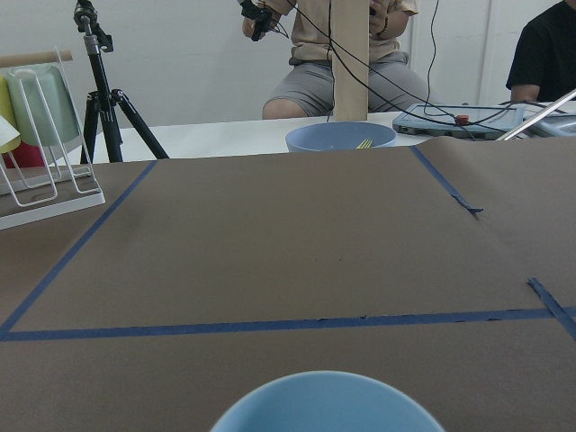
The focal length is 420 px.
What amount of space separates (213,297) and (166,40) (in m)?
2.324

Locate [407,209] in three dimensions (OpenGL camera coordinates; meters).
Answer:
(0.128, 0.010, -0.453)

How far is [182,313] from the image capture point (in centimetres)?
31.9

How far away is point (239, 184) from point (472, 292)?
0.325 meters

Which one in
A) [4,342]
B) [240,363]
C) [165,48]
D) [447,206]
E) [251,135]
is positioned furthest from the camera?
[165,48]

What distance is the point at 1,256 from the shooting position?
417mm

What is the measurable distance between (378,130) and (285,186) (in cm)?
34.1

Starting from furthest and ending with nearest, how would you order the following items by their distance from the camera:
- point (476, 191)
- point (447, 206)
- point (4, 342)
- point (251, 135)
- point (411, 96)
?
point (411, 96) > point (251, 135) > point (476, 191) > point (447, 206) > point (4, 342)

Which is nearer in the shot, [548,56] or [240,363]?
[240,363]

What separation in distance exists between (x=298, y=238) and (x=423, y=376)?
0.191 meters

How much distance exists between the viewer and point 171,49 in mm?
2335

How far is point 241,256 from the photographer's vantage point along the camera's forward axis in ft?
1.276

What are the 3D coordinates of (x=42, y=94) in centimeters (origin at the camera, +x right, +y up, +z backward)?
(-28.2, 14.2, -47.9)

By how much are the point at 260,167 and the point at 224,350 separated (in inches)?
14.07

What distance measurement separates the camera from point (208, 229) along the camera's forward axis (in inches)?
17.37

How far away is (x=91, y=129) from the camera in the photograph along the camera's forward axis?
0.827 metres

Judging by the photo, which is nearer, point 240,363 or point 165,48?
point 240,363

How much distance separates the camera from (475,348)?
0.269 meters

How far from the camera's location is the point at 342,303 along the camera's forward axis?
31.8cm

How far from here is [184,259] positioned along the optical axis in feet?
1.275

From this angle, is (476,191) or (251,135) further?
(251,135)

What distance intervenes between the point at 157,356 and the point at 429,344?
0.180 metres

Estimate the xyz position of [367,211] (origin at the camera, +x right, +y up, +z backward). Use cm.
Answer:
(8.6, 0.8, -45.7)
